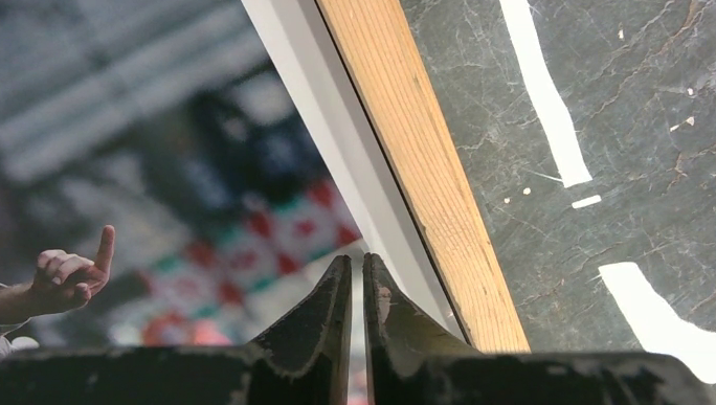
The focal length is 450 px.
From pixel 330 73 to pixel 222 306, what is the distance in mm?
80

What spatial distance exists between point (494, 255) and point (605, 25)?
78 mm

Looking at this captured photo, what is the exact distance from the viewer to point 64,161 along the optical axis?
0.121 m

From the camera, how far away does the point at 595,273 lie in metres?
0.171

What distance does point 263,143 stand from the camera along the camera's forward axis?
126 mm

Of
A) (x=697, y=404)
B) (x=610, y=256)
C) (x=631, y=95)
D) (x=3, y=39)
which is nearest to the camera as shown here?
(x=697, y=404)

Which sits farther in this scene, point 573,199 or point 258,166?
point 573,199

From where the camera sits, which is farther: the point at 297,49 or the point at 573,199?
the point at 573,199

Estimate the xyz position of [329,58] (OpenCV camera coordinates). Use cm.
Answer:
(-0.8, -3.8, 11.9)

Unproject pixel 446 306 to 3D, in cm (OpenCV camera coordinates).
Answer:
(3.0, 3.6, 15.5)

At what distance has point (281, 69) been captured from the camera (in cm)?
11.8

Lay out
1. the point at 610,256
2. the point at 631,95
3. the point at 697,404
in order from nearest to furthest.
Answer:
the point at 697,404 → the point at 631,95 → the point at 610,256

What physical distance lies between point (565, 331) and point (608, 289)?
0.077 feet

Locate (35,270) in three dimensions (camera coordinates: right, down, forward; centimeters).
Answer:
(-9.5, 2.0, 13.2)

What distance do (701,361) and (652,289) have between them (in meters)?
0.057

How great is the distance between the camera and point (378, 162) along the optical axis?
13.2 cm

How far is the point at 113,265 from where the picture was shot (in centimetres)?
13.4

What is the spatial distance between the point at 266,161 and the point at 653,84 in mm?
126

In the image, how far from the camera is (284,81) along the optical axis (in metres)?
0.119

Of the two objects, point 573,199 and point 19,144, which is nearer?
point 19,144

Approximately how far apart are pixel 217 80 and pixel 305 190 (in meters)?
0.038

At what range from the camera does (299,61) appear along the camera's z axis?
0.118 metres

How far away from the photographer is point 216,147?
0.125 m
